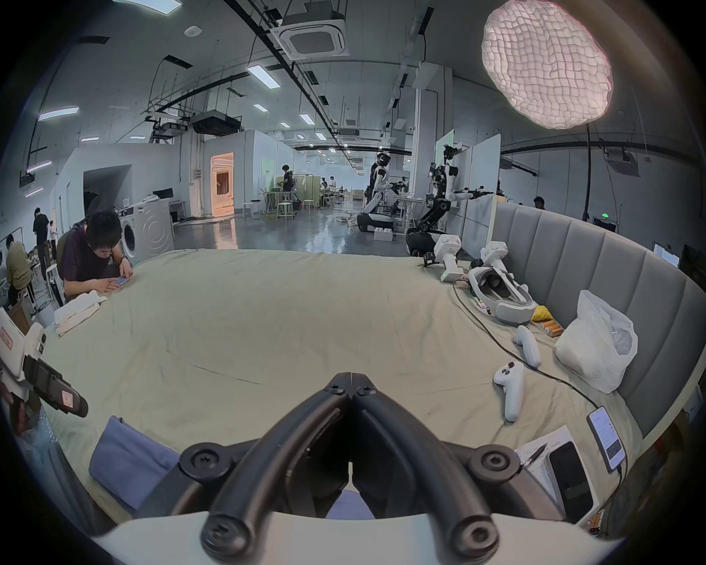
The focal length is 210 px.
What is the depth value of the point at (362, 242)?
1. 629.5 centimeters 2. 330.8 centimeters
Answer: 2
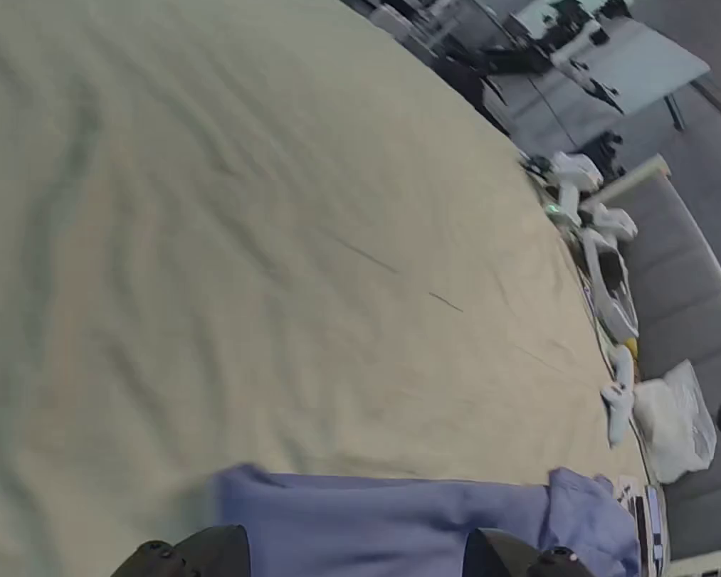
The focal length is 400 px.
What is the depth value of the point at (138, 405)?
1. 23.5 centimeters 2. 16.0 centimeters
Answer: 2
